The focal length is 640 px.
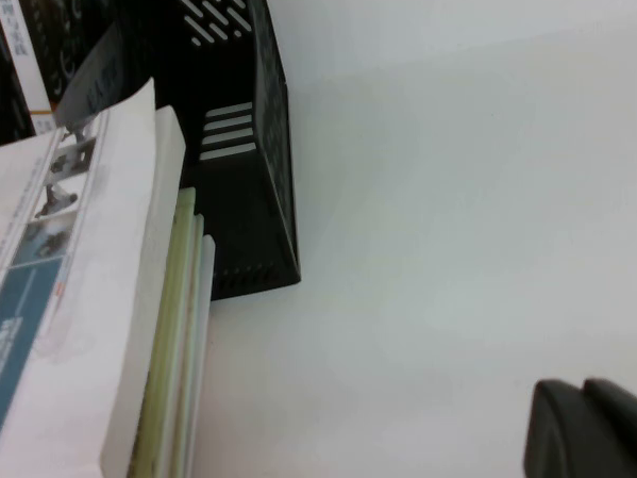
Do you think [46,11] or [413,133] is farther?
[413,133]

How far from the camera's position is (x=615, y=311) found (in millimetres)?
329

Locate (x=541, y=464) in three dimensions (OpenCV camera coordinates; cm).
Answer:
(3.8, 3.8, 10.9)

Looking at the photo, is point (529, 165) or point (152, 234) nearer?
point (152, 234)

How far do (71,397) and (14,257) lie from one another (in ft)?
0.28

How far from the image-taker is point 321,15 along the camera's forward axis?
558mm

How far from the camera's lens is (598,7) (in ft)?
1.87

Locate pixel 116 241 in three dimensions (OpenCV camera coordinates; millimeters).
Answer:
(-74, 1, 238)

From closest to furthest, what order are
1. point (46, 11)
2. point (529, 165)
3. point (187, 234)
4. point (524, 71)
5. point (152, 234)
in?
point (152, 234), point (187, 234), point (46, 11), point (529, 165), point (524, 71)

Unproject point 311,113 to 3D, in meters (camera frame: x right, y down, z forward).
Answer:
(-0.006, -0.105, 0.542)

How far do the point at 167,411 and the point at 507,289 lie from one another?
20.1 centimetres

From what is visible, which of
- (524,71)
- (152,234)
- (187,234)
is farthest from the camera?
(524,71)

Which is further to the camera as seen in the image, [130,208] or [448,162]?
[448,162]

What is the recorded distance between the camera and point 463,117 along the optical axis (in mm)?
495

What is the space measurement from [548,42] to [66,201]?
17.55 inches

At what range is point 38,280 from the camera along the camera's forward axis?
0.23 meters

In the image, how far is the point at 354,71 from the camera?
58.5cm

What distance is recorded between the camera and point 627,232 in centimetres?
37.0

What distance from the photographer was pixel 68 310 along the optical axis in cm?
21.6

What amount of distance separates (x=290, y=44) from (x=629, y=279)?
35.2 cm

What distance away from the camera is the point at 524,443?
0.28 m

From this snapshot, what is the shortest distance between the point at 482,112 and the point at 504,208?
0.12 metres

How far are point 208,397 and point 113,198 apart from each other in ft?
0.41
